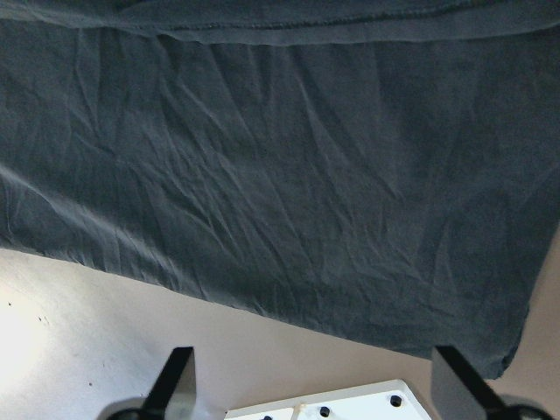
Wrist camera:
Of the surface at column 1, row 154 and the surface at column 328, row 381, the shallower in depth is the surface at column 328, row 381.
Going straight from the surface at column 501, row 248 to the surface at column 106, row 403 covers 43.3 cm.
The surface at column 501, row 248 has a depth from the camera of 23.5 cm.
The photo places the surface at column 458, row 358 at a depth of 12.7 cm.
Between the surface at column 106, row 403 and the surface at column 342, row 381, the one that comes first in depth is the surface at column 342, row 381.
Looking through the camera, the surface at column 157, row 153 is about 30.7 cm away.
